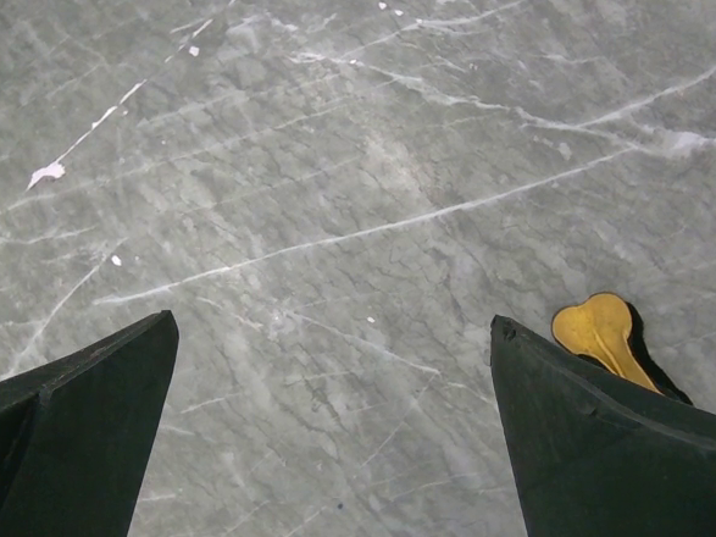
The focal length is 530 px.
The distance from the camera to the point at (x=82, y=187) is 35 cm.
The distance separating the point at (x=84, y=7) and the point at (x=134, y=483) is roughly 35 cm.
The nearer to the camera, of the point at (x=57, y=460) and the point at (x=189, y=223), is the point at (x=57, y=460).
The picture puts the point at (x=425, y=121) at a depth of 29 cm.
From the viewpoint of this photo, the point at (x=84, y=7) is 35 cm away.
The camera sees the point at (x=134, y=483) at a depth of 12 cm.
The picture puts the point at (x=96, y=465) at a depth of 10 cm.
